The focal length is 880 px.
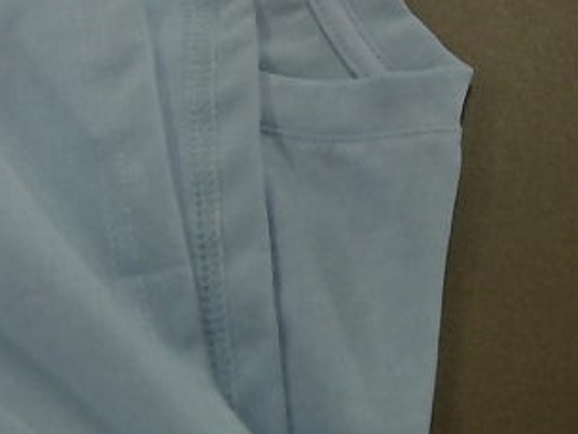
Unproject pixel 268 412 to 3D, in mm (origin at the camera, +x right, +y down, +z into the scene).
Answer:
(-5, 46, 208)

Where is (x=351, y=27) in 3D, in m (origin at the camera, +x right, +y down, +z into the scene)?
(0.018, -0.054, 0.247)

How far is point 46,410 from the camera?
214 millimetres

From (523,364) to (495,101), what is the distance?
0.072 metres

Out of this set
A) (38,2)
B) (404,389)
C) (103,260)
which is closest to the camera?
(404,389)

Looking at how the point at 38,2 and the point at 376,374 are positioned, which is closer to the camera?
the point at 376,374

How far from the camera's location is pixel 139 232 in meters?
0.230

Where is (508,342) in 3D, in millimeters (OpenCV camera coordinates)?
(52, 30, 208)

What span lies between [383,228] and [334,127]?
3.2 centimetres

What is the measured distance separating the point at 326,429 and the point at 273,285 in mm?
38

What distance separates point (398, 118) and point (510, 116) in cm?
3.0

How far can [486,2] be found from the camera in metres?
0.246

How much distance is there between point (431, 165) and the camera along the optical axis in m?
0.226

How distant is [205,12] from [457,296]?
0.365 feet

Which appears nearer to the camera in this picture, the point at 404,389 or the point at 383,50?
the point at 404,389

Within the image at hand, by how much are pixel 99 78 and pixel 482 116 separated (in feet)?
0.356

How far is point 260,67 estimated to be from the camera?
246mm

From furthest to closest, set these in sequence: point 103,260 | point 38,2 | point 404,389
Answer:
1. point 38,2
2. point 103,260
3. point 404,389

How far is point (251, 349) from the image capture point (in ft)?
0.701

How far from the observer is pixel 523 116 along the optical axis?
0.230m

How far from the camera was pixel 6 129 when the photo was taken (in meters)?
0.249

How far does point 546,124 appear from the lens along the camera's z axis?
22.9 centimetres

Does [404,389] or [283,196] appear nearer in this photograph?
[404,389]
